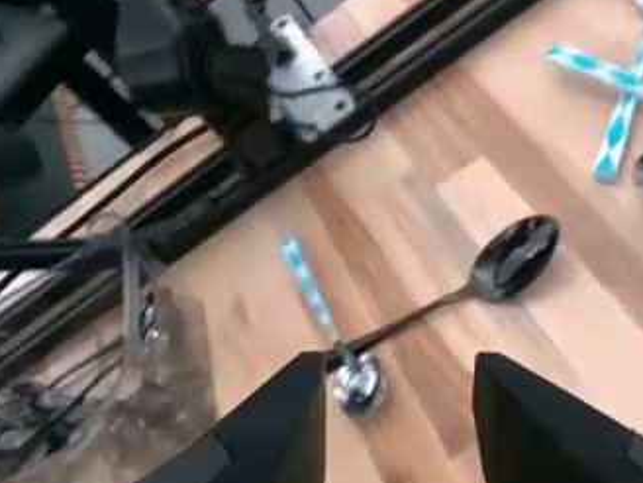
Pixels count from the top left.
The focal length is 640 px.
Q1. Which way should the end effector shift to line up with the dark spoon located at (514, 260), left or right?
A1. right

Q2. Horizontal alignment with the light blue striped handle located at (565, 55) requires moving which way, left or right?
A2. right

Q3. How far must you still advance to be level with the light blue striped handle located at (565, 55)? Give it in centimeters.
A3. approx. 39.0 centimeters

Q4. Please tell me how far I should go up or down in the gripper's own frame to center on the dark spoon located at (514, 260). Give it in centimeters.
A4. 7.4 centimeters down

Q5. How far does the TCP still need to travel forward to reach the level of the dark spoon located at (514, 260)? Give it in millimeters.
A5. approx. 275 millimeters

